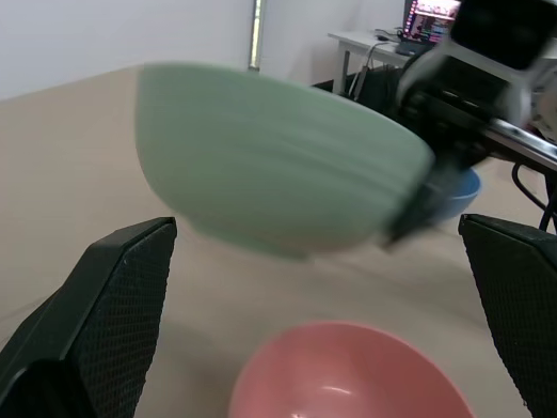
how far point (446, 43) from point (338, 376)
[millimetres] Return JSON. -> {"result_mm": 211}
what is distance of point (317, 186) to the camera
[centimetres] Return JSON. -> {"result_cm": 14.5}
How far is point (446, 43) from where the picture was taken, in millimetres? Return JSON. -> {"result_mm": 198}
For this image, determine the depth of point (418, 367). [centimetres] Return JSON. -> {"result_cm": 26.7}
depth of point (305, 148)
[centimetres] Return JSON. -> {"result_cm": 13.9}
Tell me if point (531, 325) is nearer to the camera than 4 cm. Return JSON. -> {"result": false}
